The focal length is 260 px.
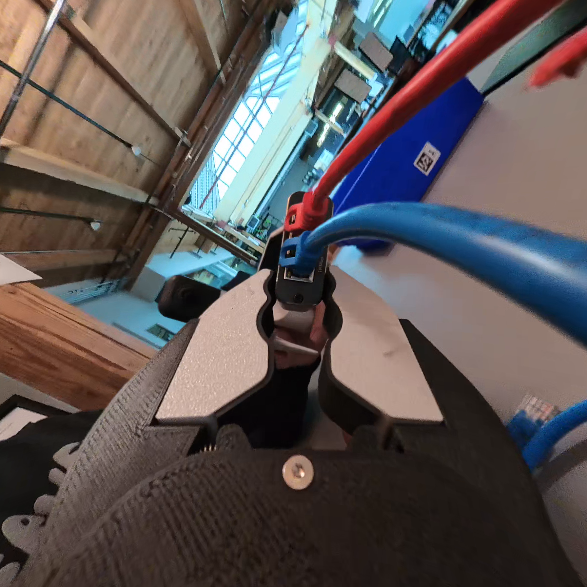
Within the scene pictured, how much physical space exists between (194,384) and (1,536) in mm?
331

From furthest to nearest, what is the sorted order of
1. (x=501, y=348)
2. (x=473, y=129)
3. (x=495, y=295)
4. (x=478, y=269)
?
(x=473, y=129) → (x=495, y=295) → (x=501, y=348) → (x=478, y=269)

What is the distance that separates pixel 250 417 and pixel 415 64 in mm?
4049

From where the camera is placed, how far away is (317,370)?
398mm

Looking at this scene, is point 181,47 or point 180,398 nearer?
point 180,398

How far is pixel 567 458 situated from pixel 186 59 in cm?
543.6

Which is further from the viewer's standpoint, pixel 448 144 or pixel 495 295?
pixel 448 144

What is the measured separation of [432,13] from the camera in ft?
12.13

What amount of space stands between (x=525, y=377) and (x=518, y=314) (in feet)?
0.14

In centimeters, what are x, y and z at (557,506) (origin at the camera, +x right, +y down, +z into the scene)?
(10.8, 8.7, 10.8)

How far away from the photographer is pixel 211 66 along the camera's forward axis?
14.031ft

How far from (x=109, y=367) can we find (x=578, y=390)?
0.91 metres

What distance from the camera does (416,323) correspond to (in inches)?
9.99

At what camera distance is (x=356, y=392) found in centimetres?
6.9

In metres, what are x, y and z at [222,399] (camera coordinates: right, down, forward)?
(-0.018, 0.027, 0.068)

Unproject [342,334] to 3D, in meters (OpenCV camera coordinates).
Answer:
(0.016, 0.014, 0.087)

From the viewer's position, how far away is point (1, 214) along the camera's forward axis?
2831 millimetres

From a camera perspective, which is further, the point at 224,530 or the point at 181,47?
the point at 181,47

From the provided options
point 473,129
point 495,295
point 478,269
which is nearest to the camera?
point 478,269

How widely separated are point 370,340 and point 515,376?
12.4 centimetres

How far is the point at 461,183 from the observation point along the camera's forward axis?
32.7 centimetres

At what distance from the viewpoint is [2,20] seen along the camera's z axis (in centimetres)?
197.3

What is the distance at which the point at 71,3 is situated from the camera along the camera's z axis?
2277 millimetres
